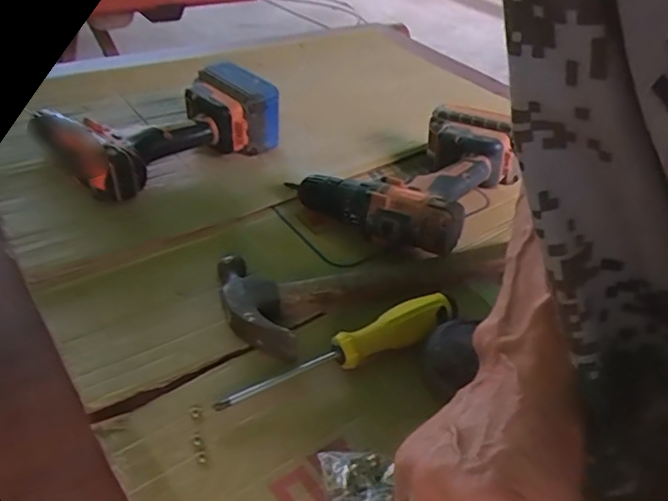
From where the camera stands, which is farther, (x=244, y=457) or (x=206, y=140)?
(x=206, y=140)

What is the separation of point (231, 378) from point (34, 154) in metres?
0.327

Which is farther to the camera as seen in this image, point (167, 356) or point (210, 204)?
point (210, 204)

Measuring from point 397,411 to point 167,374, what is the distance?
17.1 centimetres

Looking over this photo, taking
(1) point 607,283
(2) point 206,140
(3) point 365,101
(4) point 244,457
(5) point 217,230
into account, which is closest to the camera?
(1) point 607,283

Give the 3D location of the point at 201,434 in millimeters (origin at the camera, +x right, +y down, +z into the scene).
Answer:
(-90, 125, 375)

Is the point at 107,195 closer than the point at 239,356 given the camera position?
No

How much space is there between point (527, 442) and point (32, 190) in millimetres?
489

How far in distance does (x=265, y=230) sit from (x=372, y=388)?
216 millimetres

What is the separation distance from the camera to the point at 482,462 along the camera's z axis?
229 millimetres

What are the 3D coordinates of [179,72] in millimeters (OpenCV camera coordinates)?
(-214, -246, 763)

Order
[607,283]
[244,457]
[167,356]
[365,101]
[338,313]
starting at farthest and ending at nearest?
[365,101] → [338,313] → [167,356] → [244,457] → [607,283]

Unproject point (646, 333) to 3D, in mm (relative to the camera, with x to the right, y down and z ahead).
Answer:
(149, 40, 263)

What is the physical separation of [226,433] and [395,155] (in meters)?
0.424

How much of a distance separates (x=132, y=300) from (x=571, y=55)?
0.392m

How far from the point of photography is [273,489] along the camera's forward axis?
350 millimetres

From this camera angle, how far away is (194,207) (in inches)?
22.12

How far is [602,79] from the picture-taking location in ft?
0.611

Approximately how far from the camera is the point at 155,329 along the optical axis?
0.438 meters

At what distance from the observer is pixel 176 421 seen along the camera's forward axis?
37.9cm

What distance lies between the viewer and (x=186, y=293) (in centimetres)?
47.9

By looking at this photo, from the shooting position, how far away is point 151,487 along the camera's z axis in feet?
1.117

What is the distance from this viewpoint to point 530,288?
11.20 inches
